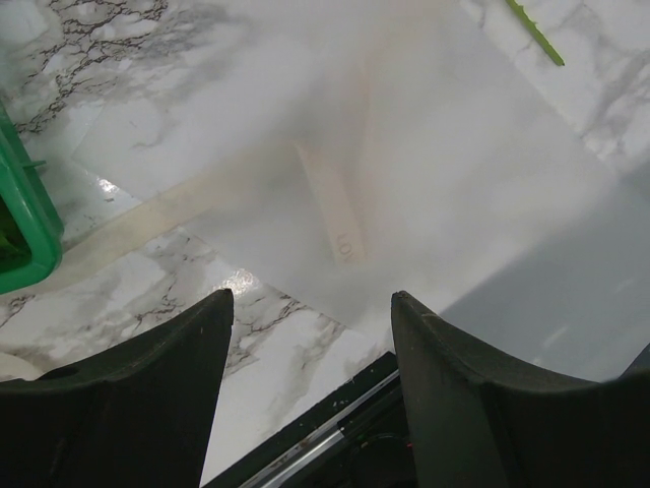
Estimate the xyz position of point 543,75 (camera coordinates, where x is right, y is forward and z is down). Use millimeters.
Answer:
(181, 330, -145)

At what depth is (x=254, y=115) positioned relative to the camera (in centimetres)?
28.3

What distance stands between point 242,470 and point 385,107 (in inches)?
13.36

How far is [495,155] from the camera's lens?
1.103ft

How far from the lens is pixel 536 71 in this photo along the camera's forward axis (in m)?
0.327

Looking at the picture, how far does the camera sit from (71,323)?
29.0cm

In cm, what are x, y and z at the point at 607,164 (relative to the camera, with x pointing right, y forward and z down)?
(26.2, 36.7, -7.9)

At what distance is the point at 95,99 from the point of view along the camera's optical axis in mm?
258

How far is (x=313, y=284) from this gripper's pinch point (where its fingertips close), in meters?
0.178

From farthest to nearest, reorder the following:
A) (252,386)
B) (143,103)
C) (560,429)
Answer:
(252,386) > (143,103) > (560,429)

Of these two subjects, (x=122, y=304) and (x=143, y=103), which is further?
(x=122, y=304)

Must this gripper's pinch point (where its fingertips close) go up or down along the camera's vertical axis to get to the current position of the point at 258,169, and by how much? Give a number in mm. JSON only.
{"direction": "up", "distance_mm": 77}

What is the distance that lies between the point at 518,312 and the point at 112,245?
0.359 metres

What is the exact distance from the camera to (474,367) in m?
0.078

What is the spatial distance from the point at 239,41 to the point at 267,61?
2.2 centimetres

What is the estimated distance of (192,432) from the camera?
0.106 m

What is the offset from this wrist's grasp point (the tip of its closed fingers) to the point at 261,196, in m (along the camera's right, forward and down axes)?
(-0.043, 0.150, -0.058)

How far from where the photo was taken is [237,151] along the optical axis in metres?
0.287

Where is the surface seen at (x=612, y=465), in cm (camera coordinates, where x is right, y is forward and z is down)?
(2.9, 4.0, 2.2)

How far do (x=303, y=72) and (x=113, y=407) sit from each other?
266mm

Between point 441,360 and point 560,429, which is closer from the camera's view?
point 560,429

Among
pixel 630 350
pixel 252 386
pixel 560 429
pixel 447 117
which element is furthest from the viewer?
pixel 630 350

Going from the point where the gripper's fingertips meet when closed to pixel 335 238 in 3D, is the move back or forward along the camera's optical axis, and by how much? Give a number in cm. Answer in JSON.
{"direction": "forward", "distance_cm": 17.2}

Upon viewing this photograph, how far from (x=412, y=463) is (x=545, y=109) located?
12.86 inches

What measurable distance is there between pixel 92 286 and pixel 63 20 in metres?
0.174

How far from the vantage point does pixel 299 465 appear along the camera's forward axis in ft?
1.240

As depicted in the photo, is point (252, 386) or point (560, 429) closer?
point (560, 429)
